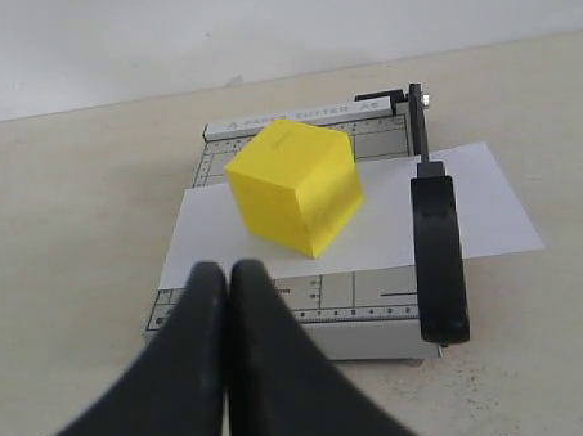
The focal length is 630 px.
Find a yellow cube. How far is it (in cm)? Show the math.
Pixel: (294, 179)
Edge pixels: (249, 142), (346, 223)
Apparent size = sqrt((346 - 249)^2 + (223 - 142)^2) = 126 px
Real size: about 8.4 cm
Depth = focal length * real size / apparent size = 630 * 8.4 / 126 = 42.0 cm
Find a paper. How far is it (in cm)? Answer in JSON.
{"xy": [494, 224], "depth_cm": 43.4}
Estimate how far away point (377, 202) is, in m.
0.43
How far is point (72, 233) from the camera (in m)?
0.58
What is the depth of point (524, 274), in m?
0.40
